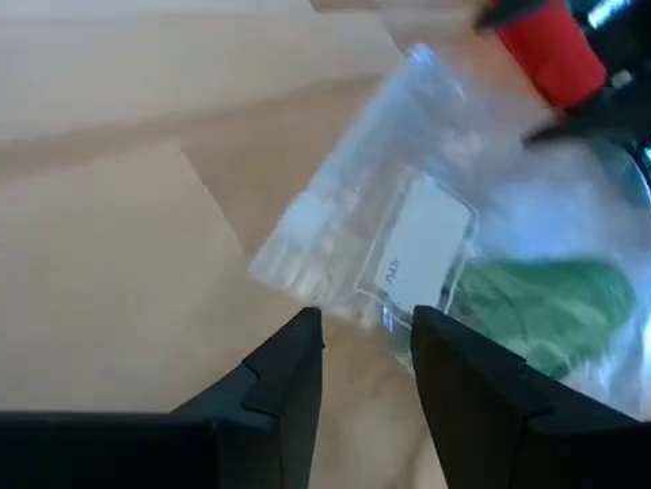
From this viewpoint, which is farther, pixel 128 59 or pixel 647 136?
pixel 647 136

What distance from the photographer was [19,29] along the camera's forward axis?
11.1 centimetres

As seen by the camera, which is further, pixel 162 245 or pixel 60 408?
pixel 162 245

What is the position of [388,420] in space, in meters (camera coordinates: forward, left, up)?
(0.135, -0.019, -0.054)

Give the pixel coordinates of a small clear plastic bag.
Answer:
(419, 245)

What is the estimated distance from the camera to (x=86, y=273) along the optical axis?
3.84 inches

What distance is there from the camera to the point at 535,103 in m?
0.354

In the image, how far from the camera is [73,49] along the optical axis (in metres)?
0.118

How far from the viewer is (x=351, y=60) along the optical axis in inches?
8.07

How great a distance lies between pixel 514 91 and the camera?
0.338 meters

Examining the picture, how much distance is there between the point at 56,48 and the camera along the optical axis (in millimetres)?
115

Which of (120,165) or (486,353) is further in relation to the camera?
(120,165)

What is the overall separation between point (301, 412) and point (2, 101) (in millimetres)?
99

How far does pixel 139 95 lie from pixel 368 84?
0.114 meters

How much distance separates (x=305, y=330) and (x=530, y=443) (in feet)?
0.148

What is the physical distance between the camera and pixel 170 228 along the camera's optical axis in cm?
11.5

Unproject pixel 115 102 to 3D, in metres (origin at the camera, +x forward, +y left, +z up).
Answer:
(0.119, 0.058, 0.039)

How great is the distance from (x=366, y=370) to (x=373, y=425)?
0.016 metres
